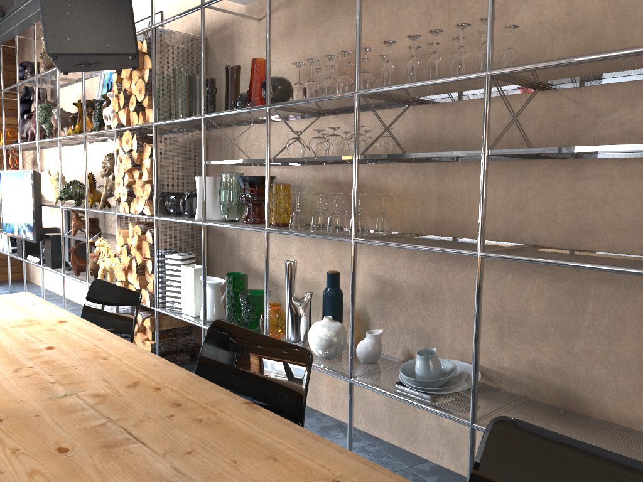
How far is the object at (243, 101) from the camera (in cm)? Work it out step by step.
Opposite edges: (242, 92), (242, 108)
True size ≈ 8.5 cm
Apparent size = 108 - 92 = 16 px
Focal length ≈ 560 px
Distance from the camera = focal length * true size / apparent size = 560 * 8.5 / 16 = 297.5 cm
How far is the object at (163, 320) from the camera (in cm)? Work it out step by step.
Opposite edges: (137, 314), (184, 325)
True size ≈ 32.4 cm
Apparent size = sqrt((184 - 137)^2 + (325 - 314)^2) = 48 px
Distance from the camera = focal length * true size / apparent size = 560 * 32.4 / 48 = 378.0 cm
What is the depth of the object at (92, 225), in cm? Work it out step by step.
Opposite edges: (71, 223), (99, 223)
True size ≈ 23.5 cm
Apparent size = 99 - 71 = 28 px
Distance from the camera = focal length * true size / apparent size = 560 * 23.5 / 28 = 470.0 cm
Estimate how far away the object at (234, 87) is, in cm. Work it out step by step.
Opposite edges: (233, 65), (232, 109)
True size ≈ 23.3 cm
Apparent size = sqrt((233 - 232)^2 + (109 - 65)^2) = 44 px
Distance from the camera = focal length * true size / apparent size = 560 * 23.3 / 44 = 296.5 cm
